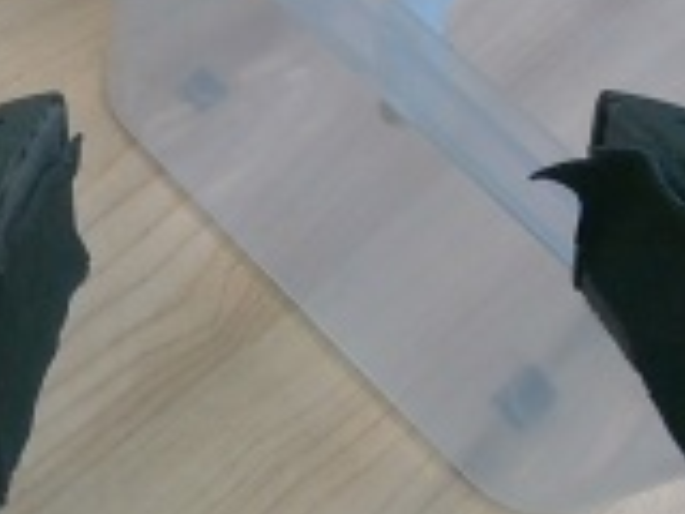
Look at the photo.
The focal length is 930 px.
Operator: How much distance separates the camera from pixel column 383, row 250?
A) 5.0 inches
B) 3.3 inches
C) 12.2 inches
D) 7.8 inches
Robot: D) 7.8 inches
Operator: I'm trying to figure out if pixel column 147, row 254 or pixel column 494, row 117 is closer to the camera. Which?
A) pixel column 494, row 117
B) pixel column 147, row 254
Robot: A) pixel column 494, row 117
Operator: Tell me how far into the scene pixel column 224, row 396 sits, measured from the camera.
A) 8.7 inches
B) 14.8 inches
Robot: A) 8.7 inches
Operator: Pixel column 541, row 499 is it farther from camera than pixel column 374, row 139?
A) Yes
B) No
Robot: A) Yes
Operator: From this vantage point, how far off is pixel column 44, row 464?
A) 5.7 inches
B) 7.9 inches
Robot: B) 7.9 inches
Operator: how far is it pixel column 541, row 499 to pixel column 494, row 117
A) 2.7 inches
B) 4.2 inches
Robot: B) 4.2 inches
